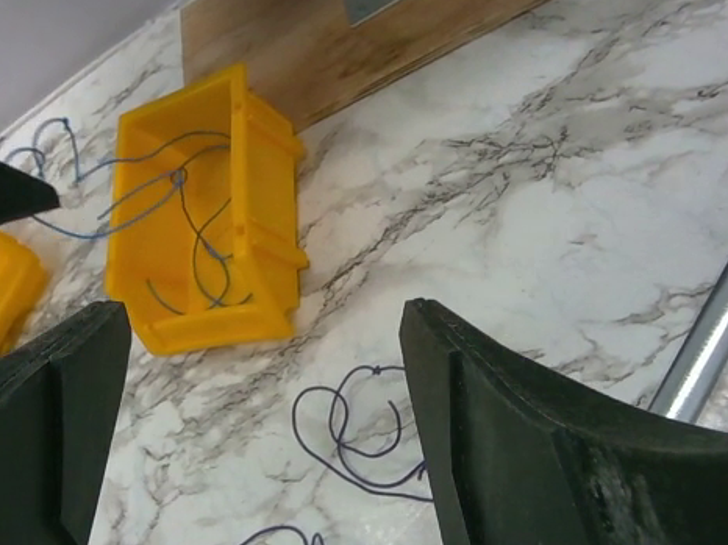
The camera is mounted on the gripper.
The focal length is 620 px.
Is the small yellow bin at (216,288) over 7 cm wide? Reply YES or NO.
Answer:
YES
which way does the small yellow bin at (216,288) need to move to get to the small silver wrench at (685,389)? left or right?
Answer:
right
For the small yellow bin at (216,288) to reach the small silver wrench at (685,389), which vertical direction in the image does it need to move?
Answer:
down
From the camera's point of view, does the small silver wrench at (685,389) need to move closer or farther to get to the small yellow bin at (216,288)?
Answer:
farther
